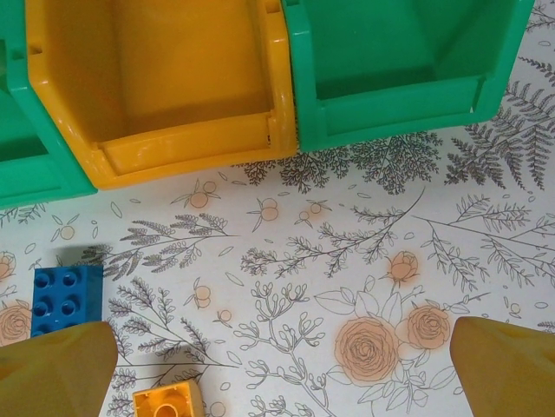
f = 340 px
Distance of the green bin at (26, 166) from the gripper fingertips? Use inches. Just the number.
7.0
fingertips—the orange bin at (166, 78) distance? Use inches. Just the number.
8.1
Sideways move to line up with the orange lego at (169, 402), please. Use inches. Just the number. Use signs: + is left.
+2.5
What depth does the camera see the blue lego at (68, 300) at? Use inches. Just the number.
7.6
How much further along its pointing direction must the tool tip go to reach the level of the orange lego at (169, 402)? Use inches. Just the number.
2.2
In the image seen by the wrist camera, must the arm shift upward or downward to aim at the orange lego at (169, 402)?
down
